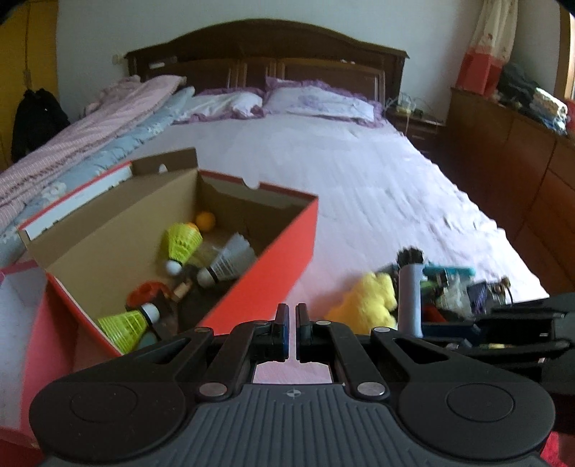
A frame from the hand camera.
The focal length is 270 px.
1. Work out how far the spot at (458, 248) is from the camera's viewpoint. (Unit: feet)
1.7 feet.
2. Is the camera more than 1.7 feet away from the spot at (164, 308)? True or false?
False.
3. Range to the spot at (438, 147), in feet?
5.3 feet.
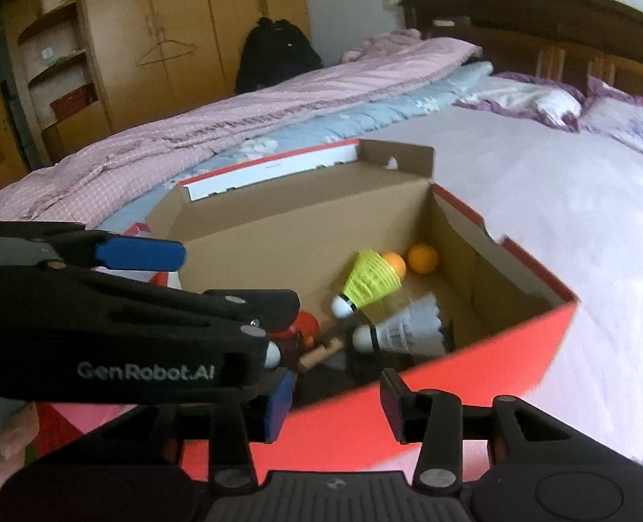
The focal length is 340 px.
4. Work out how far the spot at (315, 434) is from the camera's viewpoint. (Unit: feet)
0.7 feet.
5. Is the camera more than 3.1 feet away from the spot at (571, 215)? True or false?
False.
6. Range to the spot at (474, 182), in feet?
2.2 feet.
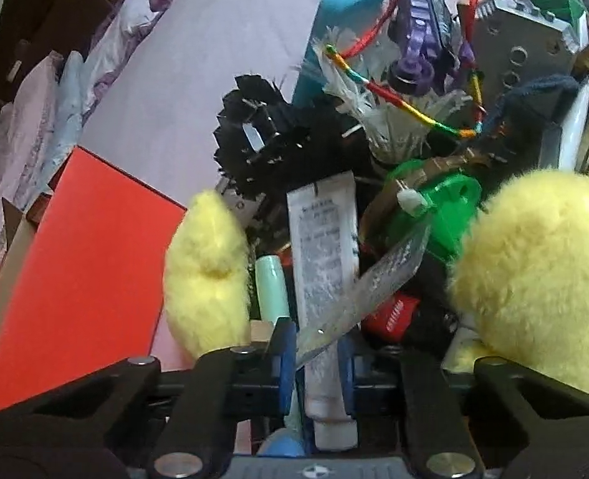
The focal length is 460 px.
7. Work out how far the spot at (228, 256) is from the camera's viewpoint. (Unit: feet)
0.8 feet.
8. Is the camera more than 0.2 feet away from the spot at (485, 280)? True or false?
True.
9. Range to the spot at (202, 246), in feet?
0.8 feet.
